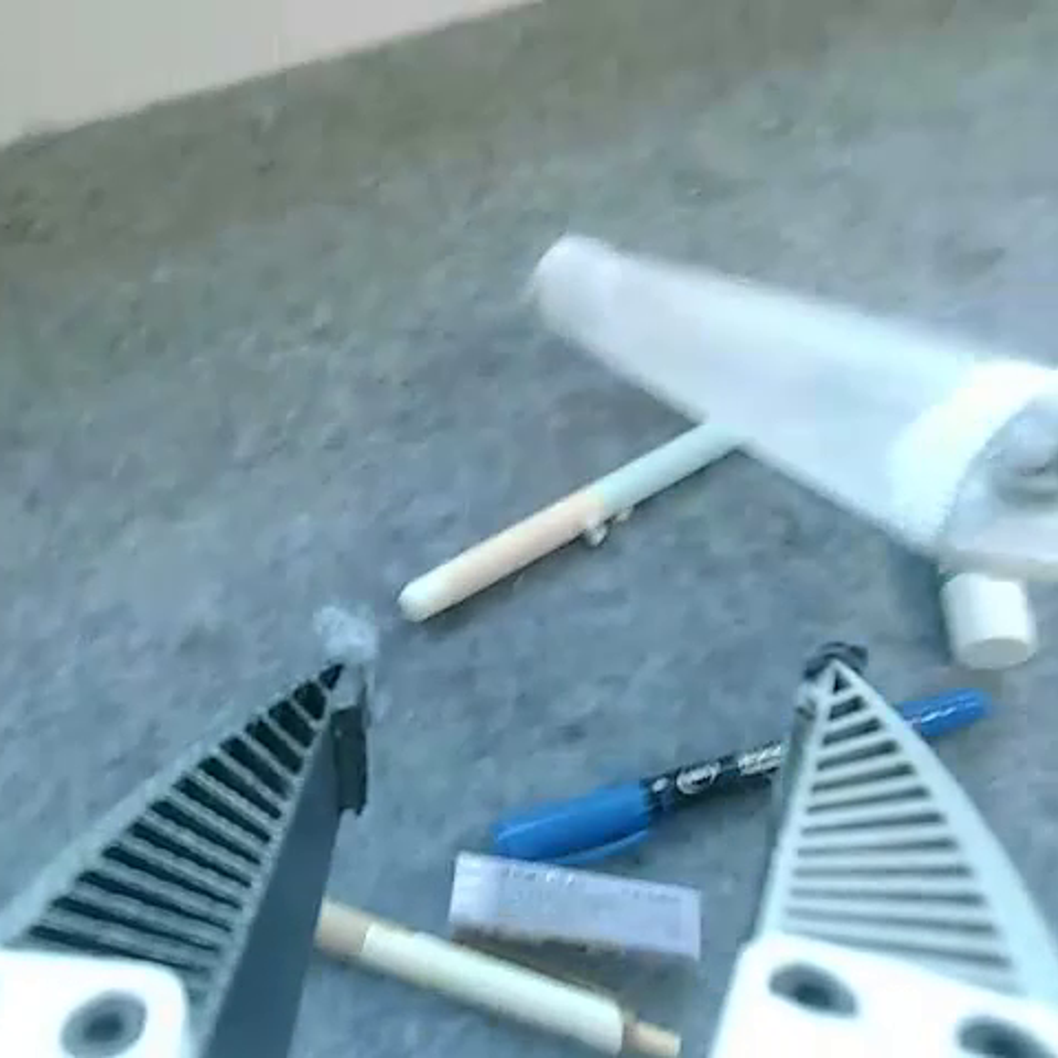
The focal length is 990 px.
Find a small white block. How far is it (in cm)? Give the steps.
Pixel: (574, 904)
Endpoints: (453, 892), (699, 927)
Span in the image = sqrt((699 - 453)^2 + (927 - 892)^2) = 248 px
Real span ≈ 5.8 cm
Depth = focal length * real span / span in the image = 990 * 5.8 / 248 = 23.2 cm
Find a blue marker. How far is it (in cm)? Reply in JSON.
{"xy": [657, 796], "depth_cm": 26.3}
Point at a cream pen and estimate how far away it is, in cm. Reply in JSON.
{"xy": [481, 979], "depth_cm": 23.9}
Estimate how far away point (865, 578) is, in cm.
30.5
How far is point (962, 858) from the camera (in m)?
0.090
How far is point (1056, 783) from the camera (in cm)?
26.8
